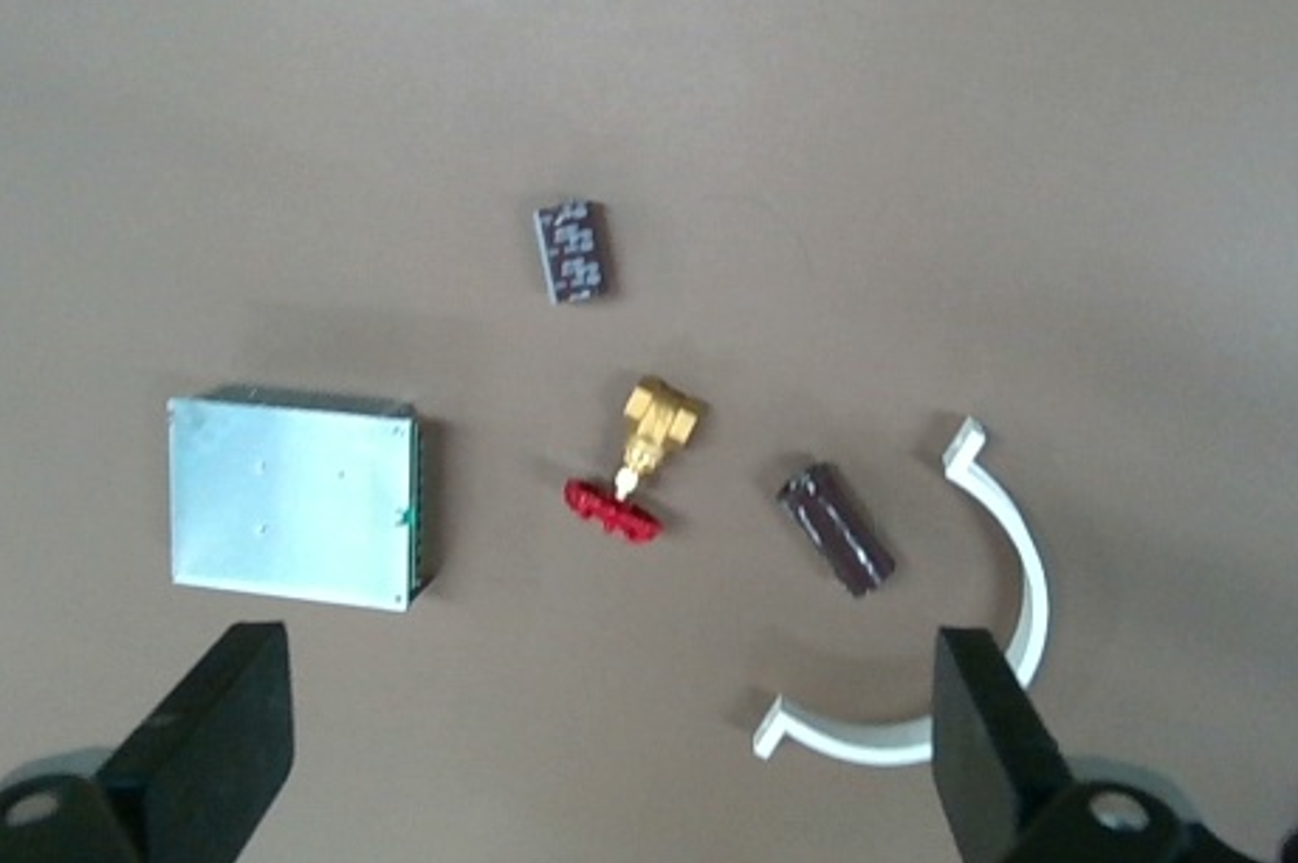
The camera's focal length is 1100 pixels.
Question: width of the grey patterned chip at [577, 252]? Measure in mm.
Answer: My estimate is 34 millimeters.

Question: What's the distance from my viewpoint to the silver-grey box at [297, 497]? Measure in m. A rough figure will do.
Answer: It's about 0.55 meters away.

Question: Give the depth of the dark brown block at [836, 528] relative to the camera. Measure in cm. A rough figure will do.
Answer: The camera is 53 centimeters from the dark brown block at [836, 528].

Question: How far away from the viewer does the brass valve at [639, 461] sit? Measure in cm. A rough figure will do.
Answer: About 53 centimeters from the camera.

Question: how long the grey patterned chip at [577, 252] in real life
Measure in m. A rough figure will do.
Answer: 0.05 meters, roughly.

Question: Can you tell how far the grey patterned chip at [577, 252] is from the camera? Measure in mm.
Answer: 528 millimeters from the camera.

